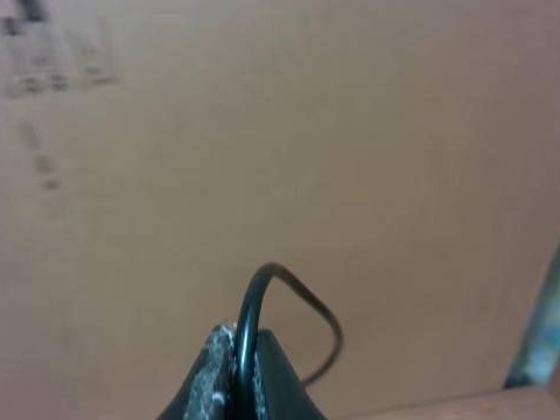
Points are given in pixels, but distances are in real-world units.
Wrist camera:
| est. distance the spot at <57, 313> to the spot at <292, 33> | 43.7 cm |
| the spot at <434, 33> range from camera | 36.1 cm |
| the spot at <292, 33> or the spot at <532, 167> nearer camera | the spot at <292, 33> |
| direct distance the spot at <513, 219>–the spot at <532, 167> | 7.3 cm |
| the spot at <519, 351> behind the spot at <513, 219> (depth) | 14.5 cm |
